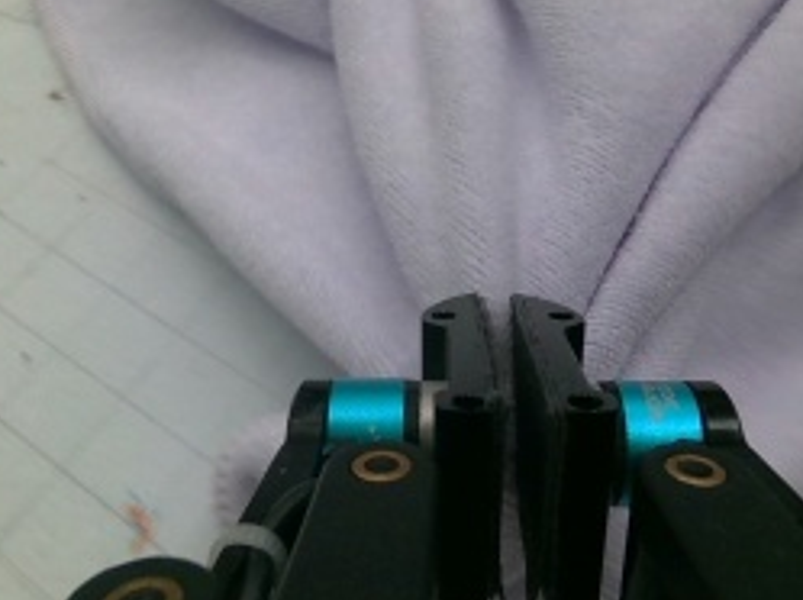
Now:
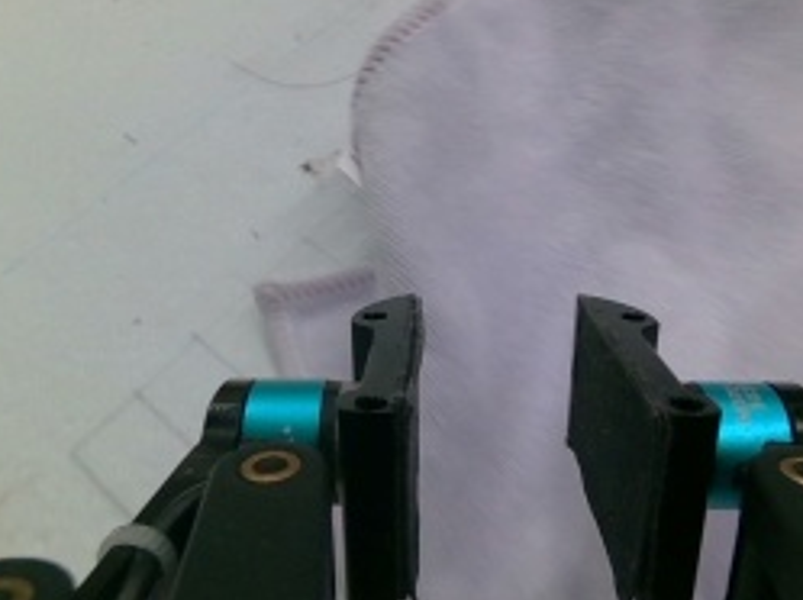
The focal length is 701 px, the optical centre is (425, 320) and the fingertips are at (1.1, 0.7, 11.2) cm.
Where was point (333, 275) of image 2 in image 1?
[72, 189]
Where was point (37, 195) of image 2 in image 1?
out of view
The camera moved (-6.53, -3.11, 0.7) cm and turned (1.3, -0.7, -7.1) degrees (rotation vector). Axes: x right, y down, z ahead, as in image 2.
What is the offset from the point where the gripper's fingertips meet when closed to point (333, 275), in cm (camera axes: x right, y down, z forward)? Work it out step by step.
Same point in image 1: (72, 189)
Lens distortion: small
With the camera's turn undone = (72, 189) rotated by (-1.3, 0.7, 7.1) degrees = (102, 165)
Shift in x = 102 - 333 = -231 px
Pixels from centre = 102 - 425 = -323 px
Depth = (focal length × move right - pixels from centre × move ahead) / shift = (701 × (-6.53) - (-323) × 0.7) / (-231) = (-4577.53 - (-226.1)) / (-231) = -4351.43 / (-231) = 18.8 cm
Right of the camera = (x - centre x) × depth / focal length = (333 - 425) × 18.8 / 701 = -2.5 cm
Down from the camera = (y - centre y) × depth / focal length = (275 - 320) × 18.8 / 701 = -1.2 cm
Offset = (right, down, depth) - fingertips = (-2.5, -1.2, 18.8) - (1.1, 0.7, 11.2) = (-3.6, -1.9, 7.6) cm
Between the fingers? no
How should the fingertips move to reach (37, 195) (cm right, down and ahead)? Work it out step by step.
Same point in image 1: out of view, so can't triangulate
Depth by eye ≈ 20.0 cm
Right of the camera = (x - centre x) × depth / focal length = (37 - 425) × 20.0 / 701 = -11.1 cm
Down from the camera = (y - centre y) × depth / focal length = (195 - 320) × 20.0 / 701 = -3.6 cm
Offset = (right, down, depth) - fingertips = (-11.1, -3.6, 20.0) - (1.1, 0.7, 11.2) = (-12.2, -4.3, 8.8) cm
Between the fingers? no
